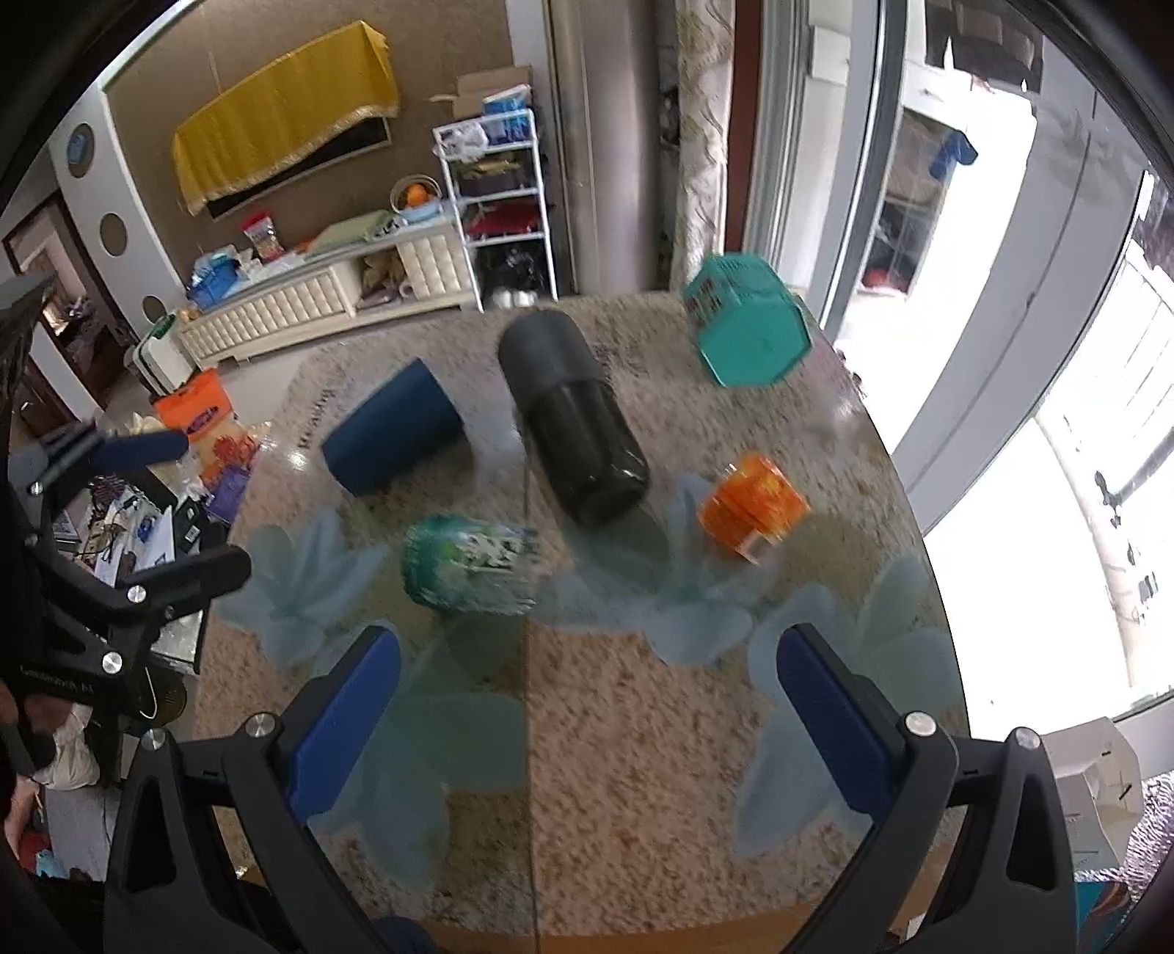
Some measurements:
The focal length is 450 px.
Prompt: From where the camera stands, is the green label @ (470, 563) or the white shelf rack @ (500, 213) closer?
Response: The green label sits closer.

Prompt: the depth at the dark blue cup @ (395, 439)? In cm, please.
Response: It's 33.4 cm away.

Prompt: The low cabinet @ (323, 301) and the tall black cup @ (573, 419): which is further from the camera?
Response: The low cabinet, it's more distant.

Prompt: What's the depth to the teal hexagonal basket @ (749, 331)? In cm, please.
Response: Estimated at 34.3 cm.

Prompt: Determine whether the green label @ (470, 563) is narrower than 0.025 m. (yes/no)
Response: No.

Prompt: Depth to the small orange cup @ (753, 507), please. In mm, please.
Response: Depth: 264 mm.

